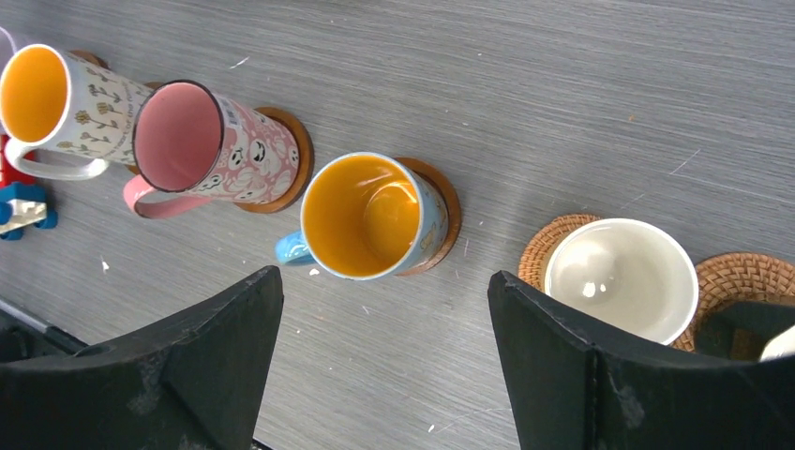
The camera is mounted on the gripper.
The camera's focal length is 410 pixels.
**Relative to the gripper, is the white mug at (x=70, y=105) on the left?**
yes

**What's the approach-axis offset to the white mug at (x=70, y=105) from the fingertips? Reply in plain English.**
21.3cm from the fingertips.

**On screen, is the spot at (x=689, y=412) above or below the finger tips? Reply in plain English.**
The spot at (x=689, y=412) appears below the finger tips in the photo.

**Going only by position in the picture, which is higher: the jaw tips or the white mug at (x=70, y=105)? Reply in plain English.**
The white mug at (x=70, y=105) is higher in the picture.

